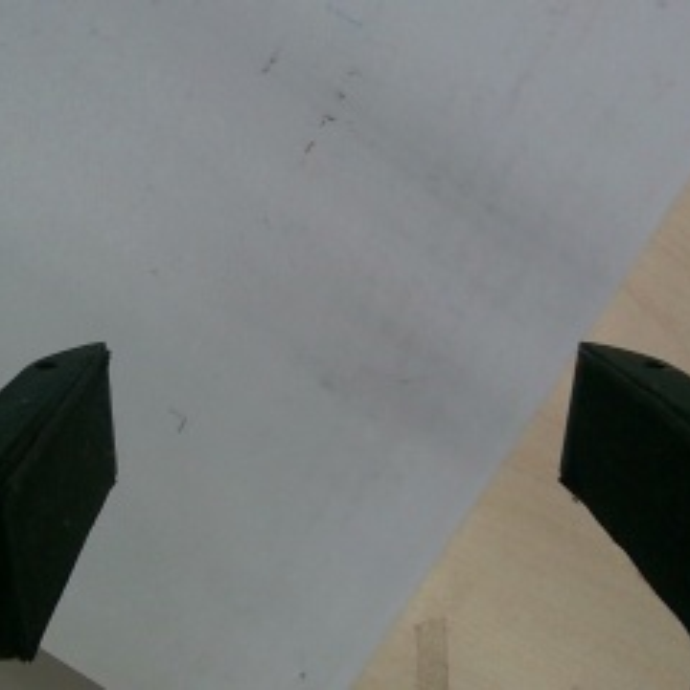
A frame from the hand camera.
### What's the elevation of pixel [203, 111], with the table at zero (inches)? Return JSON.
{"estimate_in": 0.7}

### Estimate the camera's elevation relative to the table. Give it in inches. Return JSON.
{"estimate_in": 9.3}

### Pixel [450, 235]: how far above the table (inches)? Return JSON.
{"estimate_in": 0.7}

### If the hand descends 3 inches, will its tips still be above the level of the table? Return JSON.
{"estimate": true}

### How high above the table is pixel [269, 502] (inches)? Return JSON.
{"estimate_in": 0.7}

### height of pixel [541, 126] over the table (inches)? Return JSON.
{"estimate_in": 0.7}

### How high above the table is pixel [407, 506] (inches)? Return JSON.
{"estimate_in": 0.7}

